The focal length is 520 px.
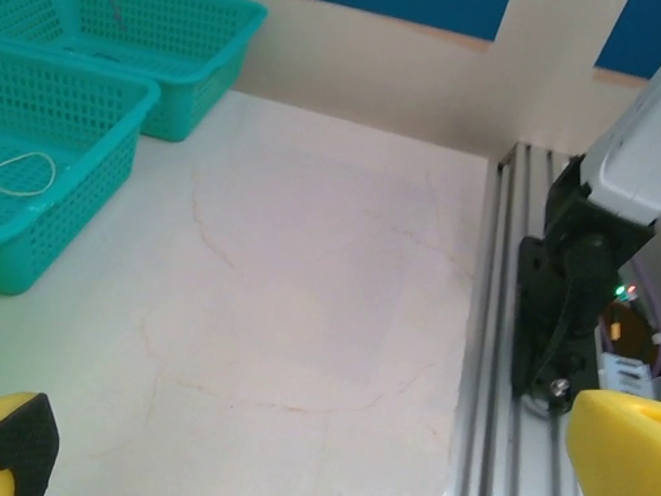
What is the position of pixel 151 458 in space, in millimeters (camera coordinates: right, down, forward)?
(-123, 145, 351)

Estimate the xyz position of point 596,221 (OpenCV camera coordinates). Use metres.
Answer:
(0.197, -0.020, 0.391)

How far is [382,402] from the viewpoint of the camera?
410mm

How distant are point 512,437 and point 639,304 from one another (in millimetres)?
211

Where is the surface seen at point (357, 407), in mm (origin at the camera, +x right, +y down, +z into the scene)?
(21, 123, 404)

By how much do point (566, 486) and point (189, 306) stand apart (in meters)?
0.322

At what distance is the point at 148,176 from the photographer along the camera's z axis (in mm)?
561

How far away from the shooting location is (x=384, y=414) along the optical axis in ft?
1.321

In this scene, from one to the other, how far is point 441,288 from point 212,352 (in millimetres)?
226

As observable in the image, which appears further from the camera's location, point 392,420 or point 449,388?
point 449,388

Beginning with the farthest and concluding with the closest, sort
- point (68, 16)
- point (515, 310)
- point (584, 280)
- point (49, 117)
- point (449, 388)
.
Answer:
point (68, 16)
point (49, 117)
point (515, 310)
point (449, 388)
point (584, 280)

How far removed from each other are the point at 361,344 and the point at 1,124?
18.75 inches

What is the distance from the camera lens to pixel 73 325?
414 millimetres

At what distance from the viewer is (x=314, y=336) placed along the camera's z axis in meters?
0.444

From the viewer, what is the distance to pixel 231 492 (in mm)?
345

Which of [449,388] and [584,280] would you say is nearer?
[584,280]

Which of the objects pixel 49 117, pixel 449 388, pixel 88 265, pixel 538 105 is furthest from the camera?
pixel 538 105

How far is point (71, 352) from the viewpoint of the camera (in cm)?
39.7

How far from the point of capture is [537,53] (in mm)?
648

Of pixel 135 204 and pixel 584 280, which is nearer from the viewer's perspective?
pixel 584 280

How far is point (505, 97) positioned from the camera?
69.4cm

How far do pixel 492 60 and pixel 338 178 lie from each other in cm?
26.5

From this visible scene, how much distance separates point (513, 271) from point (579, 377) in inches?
5.20
